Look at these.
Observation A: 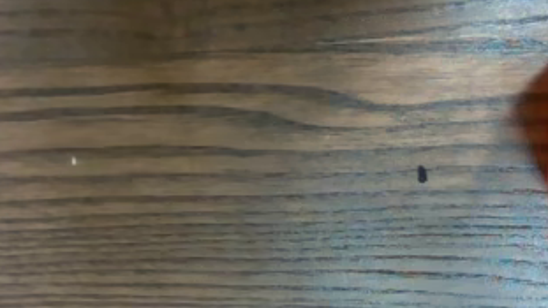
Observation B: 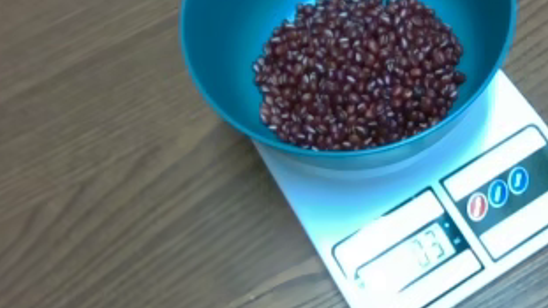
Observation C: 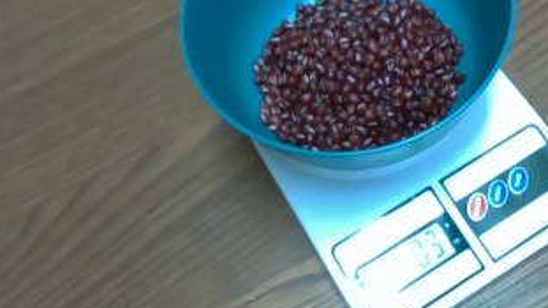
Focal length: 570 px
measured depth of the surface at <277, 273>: 0.345 m
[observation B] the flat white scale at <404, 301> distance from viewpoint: 0.304 m
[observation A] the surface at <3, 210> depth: 0.155 m
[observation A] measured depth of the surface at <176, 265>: 0.152 m
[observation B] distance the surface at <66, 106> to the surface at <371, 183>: 0.227 m
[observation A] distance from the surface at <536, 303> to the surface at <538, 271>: 0.010 m
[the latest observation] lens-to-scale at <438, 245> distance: 0.309 m
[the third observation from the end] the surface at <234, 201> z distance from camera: 0.141 m
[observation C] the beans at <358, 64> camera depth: 0.326 m
